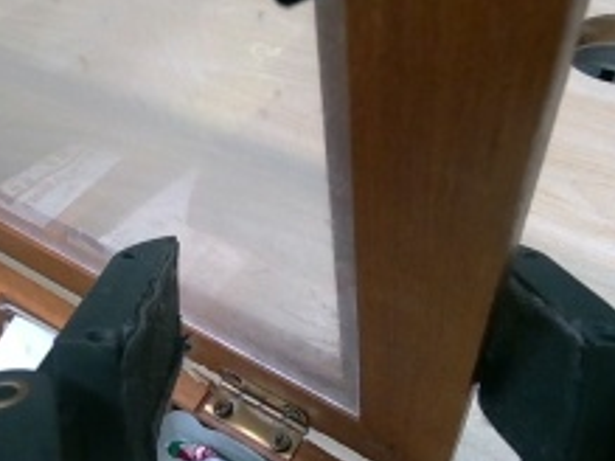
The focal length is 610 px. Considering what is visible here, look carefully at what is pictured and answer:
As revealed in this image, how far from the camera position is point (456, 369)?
0.084m

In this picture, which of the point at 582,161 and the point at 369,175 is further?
the point at 582,161

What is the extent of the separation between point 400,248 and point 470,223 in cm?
1.0

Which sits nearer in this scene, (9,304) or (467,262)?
(467,262)

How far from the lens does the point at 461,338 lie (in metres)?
0.079

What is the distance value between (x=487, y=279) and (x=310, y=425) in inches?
3.35

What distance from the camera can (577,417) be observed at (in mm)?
72

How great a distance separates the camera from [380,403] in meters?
0.099

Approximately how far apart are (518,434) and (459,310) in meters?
0.022

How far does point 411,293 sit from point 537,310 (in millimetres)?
16

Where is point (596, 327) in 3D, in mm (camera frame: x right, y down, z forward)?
(33, 11, 72)

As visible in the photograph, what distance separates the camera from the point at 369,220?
0.070 meters

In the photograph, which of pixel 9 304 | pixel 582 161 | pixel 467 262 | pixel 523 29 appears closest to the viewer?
pixel 523 29

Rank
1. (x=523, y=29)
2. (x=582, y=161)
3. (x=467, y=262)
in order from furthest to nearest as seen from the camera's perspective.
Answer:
(x=582, y=161) > (x=467, y=262) > (x=523, y=29)

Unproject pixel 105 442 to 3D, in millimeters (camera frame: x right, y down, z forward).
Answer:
(-24, 25, 70)

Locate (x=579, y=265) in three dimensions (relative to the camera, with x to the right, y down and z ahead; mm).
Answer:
(93, 12, 215)

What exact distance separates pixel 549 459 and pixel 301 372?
67 millimetres

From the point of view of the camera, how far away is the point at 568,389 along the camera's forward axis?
0.072 m

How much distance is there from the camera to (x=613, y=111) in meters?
0.258

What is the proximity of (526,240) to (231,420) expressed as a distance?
13.3 cm

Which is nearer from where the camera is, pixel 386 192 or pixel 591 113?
pixel 386 192

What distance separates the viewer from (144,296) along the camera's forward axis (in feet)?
0.258

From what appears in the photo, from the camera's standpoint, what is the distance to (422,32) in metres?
0.051
